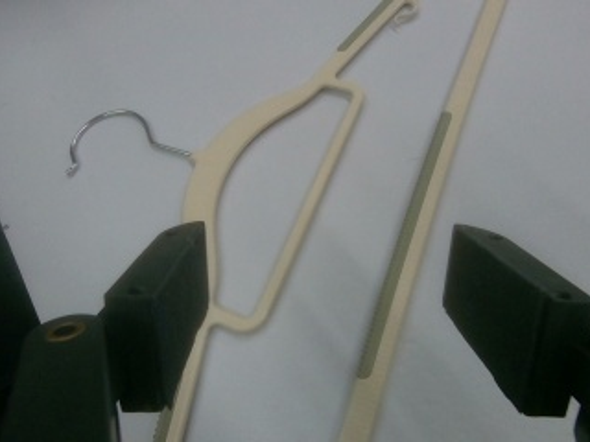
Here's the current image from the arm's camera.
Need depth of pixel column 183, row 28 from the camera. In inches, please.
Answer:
11.0 in
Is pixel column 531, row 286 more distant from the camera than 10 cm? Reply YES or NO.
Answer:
NO
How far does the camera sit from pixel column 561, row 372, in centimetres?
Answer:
7.1 cm
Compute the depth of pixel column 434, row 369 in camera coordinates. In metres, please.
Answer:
0.167 m
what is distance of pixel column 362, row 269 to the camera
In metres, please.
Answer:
0.189 m
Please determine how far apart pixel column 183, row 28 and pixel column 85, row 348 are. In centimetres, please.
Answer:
27.0 cm
